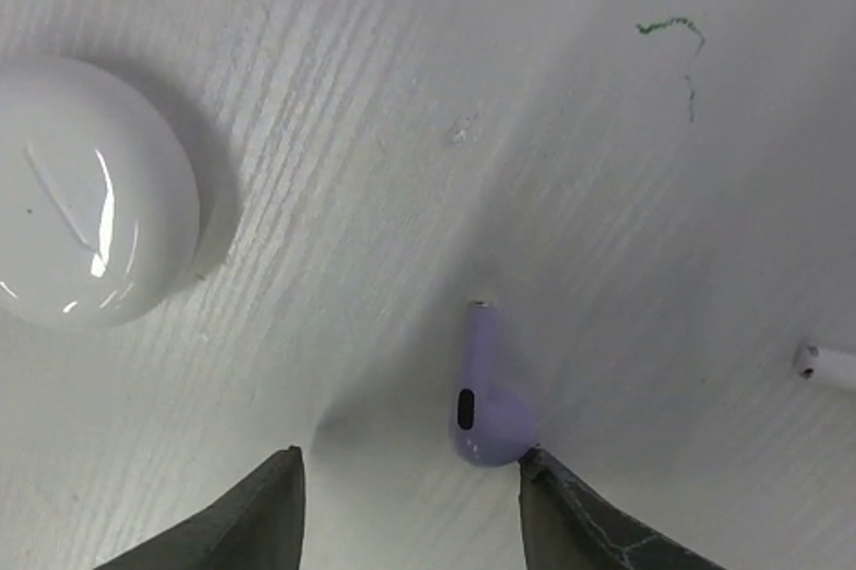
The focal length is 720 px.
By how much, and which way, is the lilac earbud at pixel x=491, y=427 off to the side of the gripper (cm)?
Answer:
1.6 right
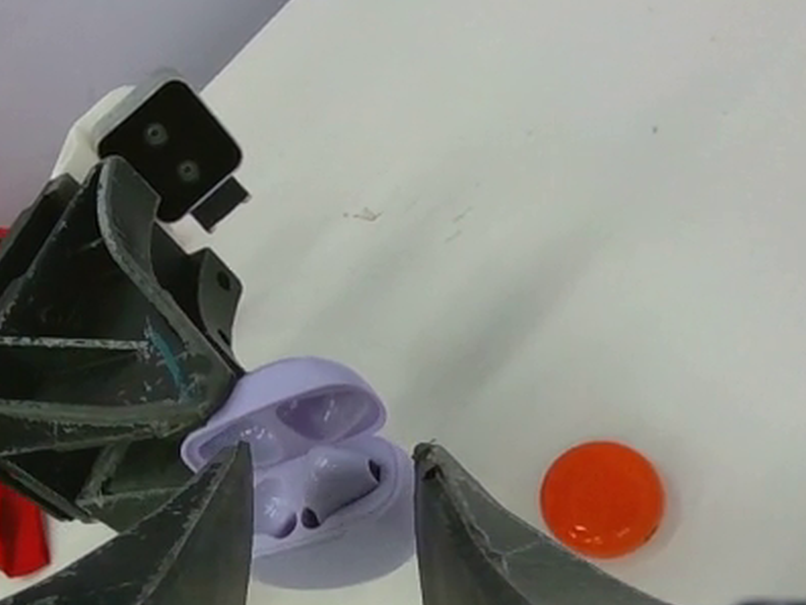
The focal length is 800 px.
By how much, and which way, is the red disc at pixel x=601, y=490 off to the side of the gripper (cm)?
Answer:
10.7 right
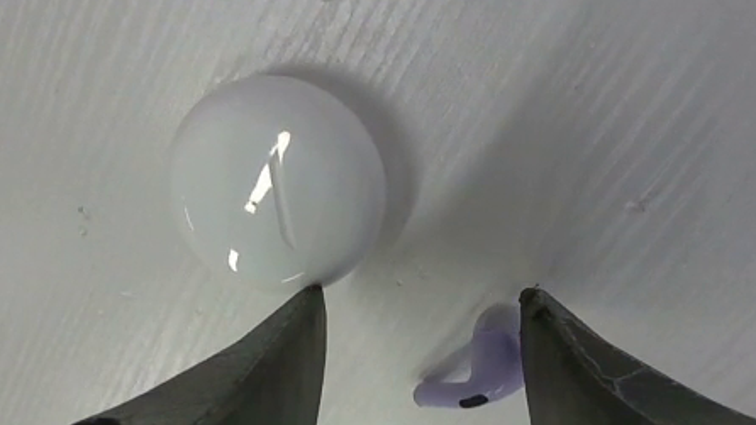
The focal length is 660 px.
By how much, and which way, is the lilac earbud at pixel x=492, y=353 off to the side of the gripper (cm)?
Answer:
1.7 right
